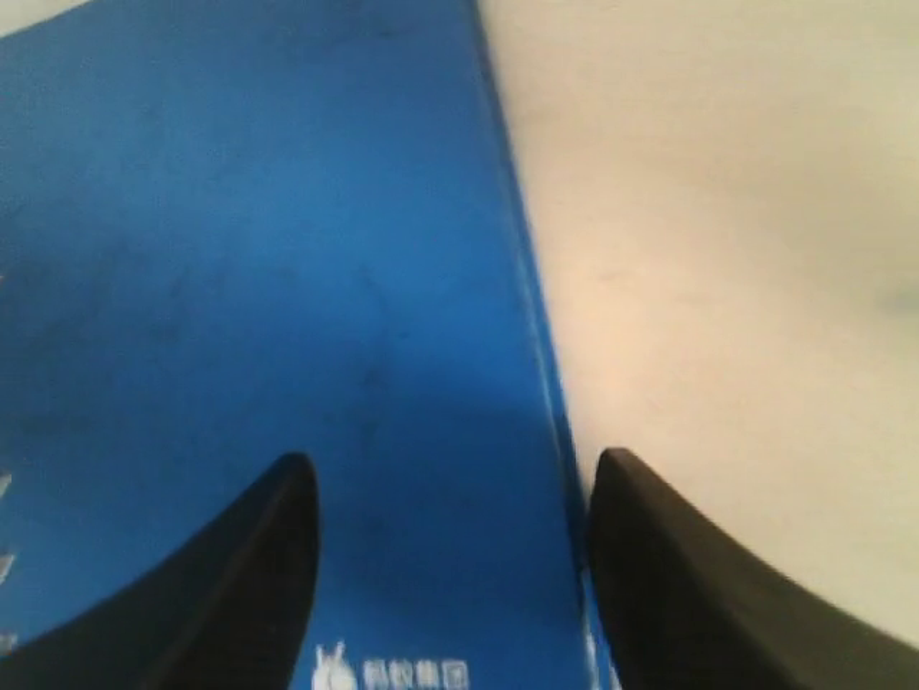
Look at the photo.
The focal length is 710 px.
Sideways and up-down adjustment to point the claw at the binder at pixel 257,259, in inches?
left 1.7 inches, up 1.2 inches
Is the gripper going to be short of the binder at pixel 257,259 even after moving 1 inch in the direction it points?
yes
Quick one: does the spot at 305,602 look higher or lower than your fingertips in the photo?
lower
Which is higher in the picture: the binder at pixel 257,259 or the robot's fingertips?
the binder at pixel 257,259
